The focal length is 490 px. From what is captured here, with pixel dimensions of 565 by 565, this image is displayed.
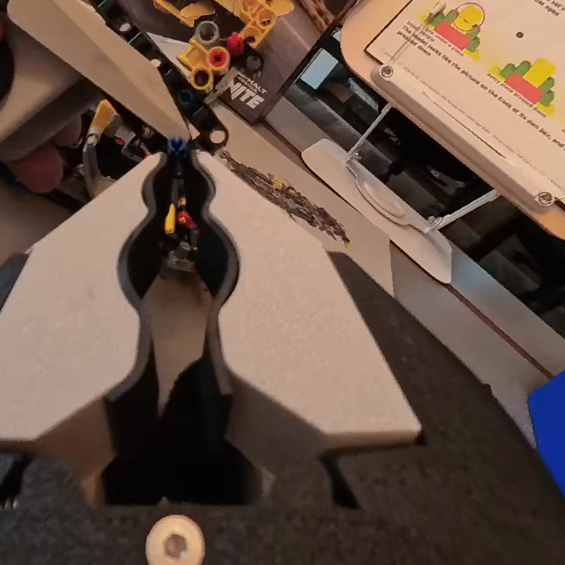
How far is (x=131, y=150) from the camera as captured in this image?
286mm

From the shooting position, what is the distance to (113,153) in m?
0.273

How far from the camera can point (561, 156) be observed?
523 mm

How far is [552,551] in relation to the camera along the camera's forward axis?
2.54 inches

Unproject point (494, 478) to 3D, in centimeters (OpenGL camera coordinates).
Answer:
(2.4, -2.2, -7.0)

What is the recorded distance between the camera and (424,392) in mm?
78

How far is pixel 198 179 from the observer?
117 millimetres

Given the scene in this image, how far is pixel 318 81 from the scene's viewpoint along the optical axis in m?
3.854

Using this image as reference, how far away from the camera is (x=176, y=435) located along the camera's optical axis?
0.736 ft

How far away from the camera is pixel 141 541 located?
0.053 meters
